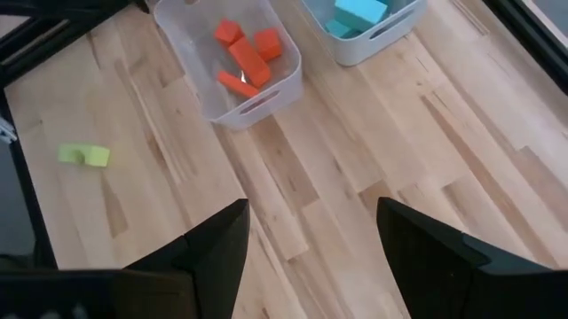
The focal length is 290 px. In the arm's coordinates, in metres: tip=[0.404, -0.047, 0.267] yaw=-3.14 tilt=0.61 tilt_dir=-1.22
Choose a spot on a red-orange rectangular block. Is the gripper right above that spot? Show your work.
Red-orange rectangular block: pixel (255, 67)
Spot straight below the gripper: (346, 217)
Error right in the picture ≈ -0.114 m
Error up in the picture ≈ 0.199 m
Picture right, in the arm's axes = (cos(yaw), sin(yaw)) = (cos(-3.14), sin(-3.14)) = (-1.000, -0.002)
Picture up, in the arm's axes = (-sin(yaw), cos(yaw)) = (0.002, -1.000)
Move = error right × picture right + error up × picture up = -0.114 × (-1.000, -0.002) + 0.199 × (0.002, -1.000) = (0.114, -0.199) m
Goal = tip + move = (0.404, -0.047) + (0.114, -0.199) = (0.518, -0.246) m
Distance to move = √(0.114² + (-0.199)²) = 0.229 m
Lined up (within 0.02 m)? 0.229 ≥ 0.02, so no
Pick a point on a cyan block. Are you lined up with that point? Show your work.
Cyan block: pixel (359, 13)
Spot straight below the gripper: (346, 217)
Error right in the picture ≈ 0.027 m
Error up in the picture ≈ 0.253 m
Picture right, in the arm's axes = (cos(yaw), sin(yaw)) = (cos(-3.14), sin(-3.14)) = (-1.000, -0.002)
Picture up, in the arm's axes = (-sin(yaw), cos(yaw)) = (0.002, -1.000)
Move = error right × picture right + error up × picture up = 0.027 × (-1.000, -0.002) + 0.253 × (0.002, -1.000) = (-0.026, -0.253) m
Goal = tip + move = (0.404, -0.047) + (-0.026, -0.253) = (0.378, -0.300) m
Distance to move = √((-0.026)² + (-0.253)²) = 0.254 m
Lined up (within 0.02 m)? 0.254 ≥ 0.02, so no
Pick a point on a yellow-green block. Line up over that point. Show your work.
Yellow-green block: pixel (87, 154)
Spot straight below the gripper: (346, 217)
Error right in the picture ≈ -0.374 m
Error up in the picture ≈ 0.090 m
Picture right, in the arm's axes = (cos(yaw), sin(yaw)) = (cos(-3.14), sin(-3.14)) = (-1.000, -0.002)
Picture up, in the arm's axes = (-sin(yaw), cos(yaw)) = (0.002, -1.000)
Move = error right × picture right + error up × picture up = -0.374 × (-1.000, -0.002) + 0.090 × (0.002, -1.000) = (0.374, -0.089) m
Goal = tip + move = (0.404, -0.047) + (0.374, -0.089) = (0.778, -0.136) m
Distance to move = √(0.374² + (-0.089)²) = 0.384 m
Lined up to begin with (within 0.02 m)? 0.384 ≥ 0.02, so no
